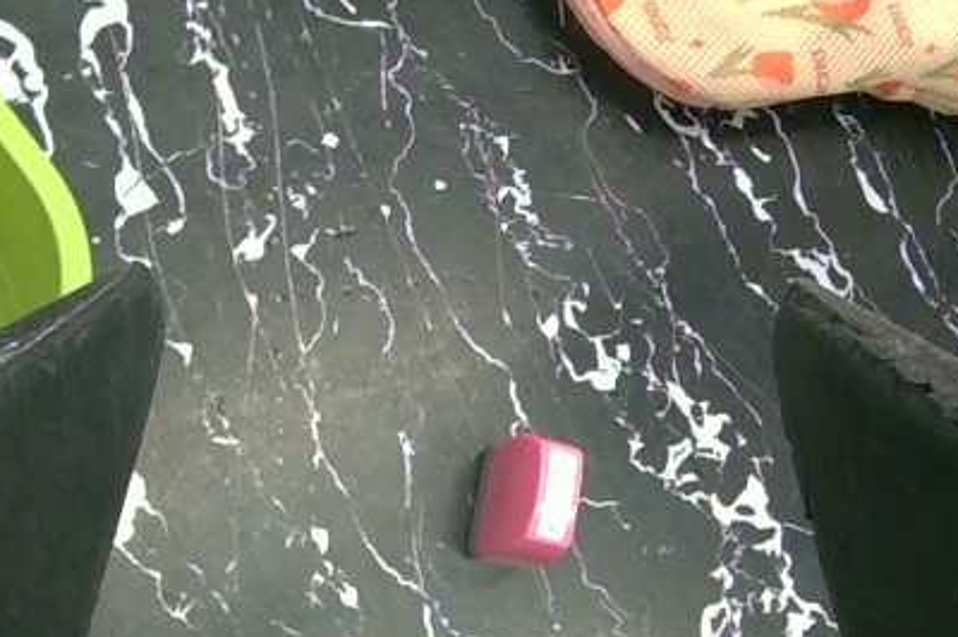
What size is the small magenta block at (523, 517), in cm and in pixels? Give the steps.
True size ≈ 4.3 cm
Edge pixels: (516, 563), (538, 435)
Apparent size = √((538 − 516)² + (563 − 435)²) = 130 px
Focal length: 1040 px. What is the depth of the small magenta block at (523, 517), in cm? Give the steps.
Distance = focal length × true size / apparent size = 1040 × 4.3 / 130 = 34.4 cm
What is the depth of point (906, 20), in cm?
47.7
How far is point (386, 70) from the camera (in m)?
0.442
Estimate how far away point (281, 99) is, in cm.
42.0
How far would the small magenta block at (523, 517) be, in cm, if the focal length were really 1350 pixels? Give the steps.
Distance = focal length × true size / apparent size = 1350 × 4.3 / 130 = 44.7 cm
